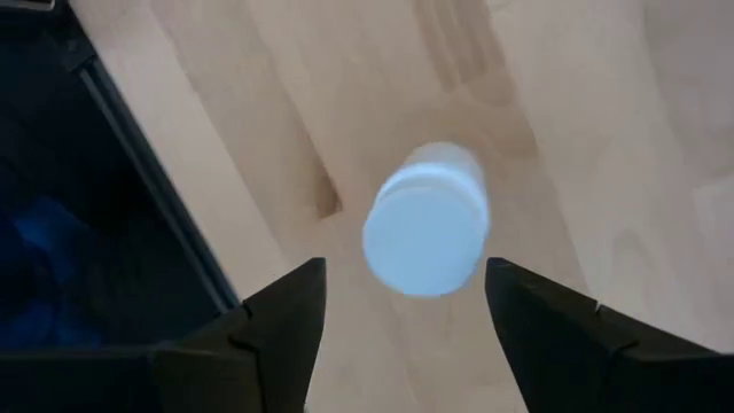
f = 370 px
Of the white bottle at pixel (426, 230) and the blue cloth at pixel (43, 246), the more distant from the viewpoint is the blue cloth.
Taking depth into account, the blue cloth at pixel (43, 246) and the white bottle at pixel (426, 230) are 57.2cm apart.
